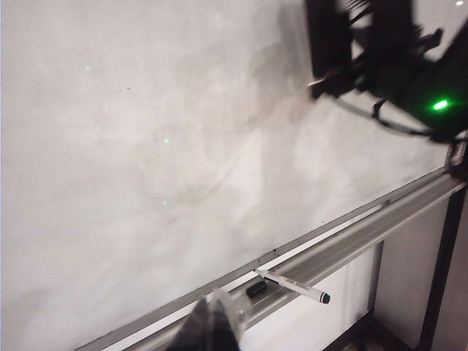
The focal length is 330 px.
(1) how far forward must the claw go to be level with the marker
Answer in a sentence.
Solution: Ignoring sideways offset, the marker is ahead of the fingertips along the tool axis by 303 mm.
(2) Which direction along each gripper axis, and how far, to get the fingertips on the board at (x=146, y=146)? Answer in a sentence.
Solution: Measured from the fingertips in the tool frame, the board at (x=146, y=146) lies 99 mm to the left, 72 mm down and 277 mm forward.
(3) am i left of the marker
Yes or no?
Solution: yes
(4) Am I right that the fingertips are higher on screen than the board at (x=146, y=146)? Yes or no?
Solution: No.
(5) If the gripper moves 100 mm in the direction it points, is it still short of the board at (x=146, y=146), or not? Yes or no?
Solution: yes
